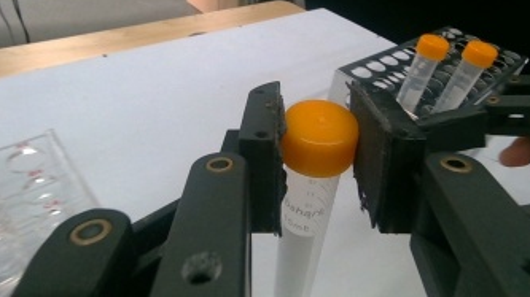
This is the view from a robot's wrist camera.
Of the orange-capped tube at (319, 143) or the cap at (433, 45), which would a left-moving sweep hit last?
The orange-capped tube.

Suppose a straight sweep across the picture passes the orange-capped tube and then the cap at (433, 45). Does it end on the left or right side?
Right.

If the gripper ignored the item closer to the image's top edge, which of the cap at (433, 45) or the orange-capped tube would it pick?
The orange-capped tube.

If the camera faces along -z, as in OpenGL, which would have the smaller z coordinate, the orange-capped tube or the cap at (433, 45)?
The cap.

